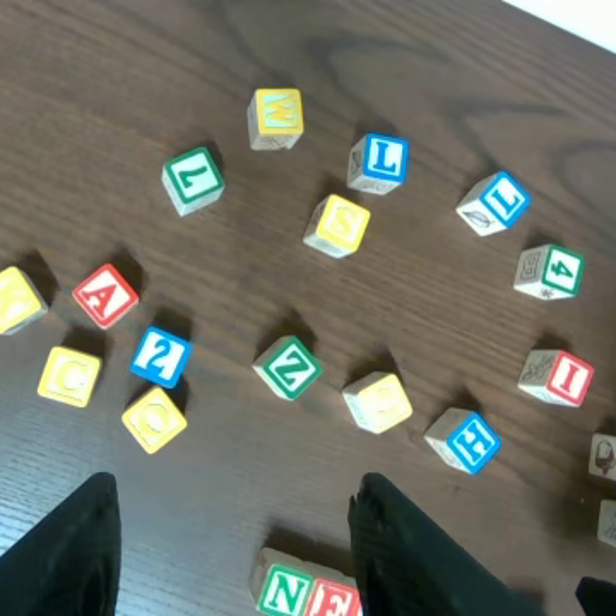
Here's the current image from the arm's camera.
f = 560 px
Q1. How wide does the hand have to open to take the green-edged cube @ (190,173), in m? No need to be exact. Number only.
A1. 0.03

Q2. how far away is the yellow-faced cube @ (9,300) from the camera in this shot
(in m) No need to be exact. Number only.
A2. 0.33

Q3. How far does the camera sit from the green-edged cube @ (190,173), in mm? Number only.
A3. 350

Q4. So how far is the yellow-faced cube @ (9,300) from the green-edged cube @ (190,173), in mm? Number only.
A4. 134

